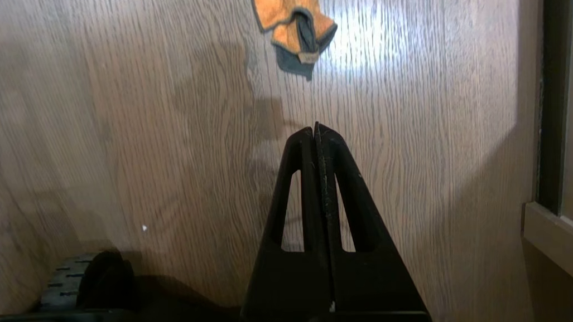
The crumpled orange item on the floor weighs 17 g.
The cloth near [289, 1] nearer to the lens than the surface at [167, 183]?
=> yes
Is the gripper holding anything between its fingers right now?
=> No, the fingers are closed with nothing held between them.
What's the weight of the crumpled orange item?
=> The crumpled orange item weighs 17 g.
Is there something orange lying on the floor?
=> Yes, there's a crumpled orange and grey item on the floor.
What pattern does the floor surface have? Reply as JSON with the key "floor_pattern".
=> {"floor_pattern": "wood grain"}
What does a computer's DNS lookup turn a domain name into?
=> An IP address
